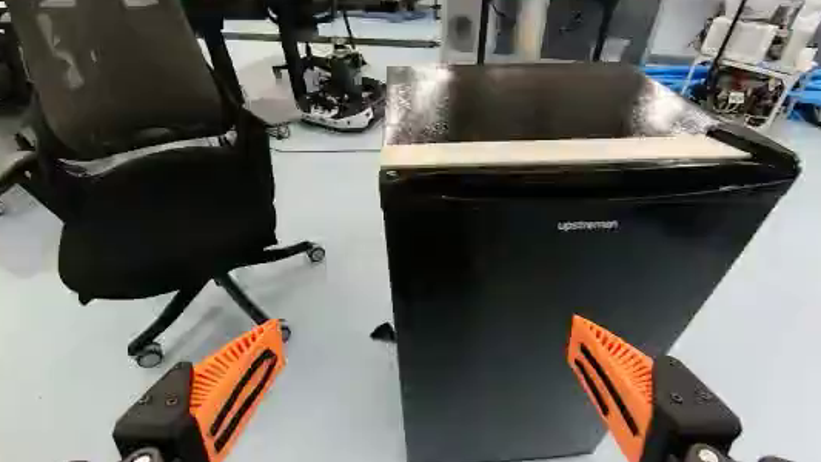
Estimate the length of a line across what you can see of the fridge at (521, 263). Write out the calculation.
True span ~ 44.0 cm
Endpoints: (388, 263), (732, 263)
Apparent span = 732 - 388 = 344 px
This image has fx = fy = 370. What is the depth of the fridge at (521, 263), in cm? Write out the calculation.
Distance = focal length * true span / apparent span = 370 * 44.0 / 344 = 47.3 cm
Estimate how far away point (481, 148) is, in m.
0.415
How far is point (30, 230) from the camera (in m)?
1.598
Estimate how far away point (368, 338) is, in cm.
115.0
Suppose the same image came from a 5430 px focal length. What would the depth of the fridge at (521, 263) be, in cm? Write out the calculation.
Distance = focal length * true span / apparent span = 5430 * 44.0 / 344 = 694.5 cm
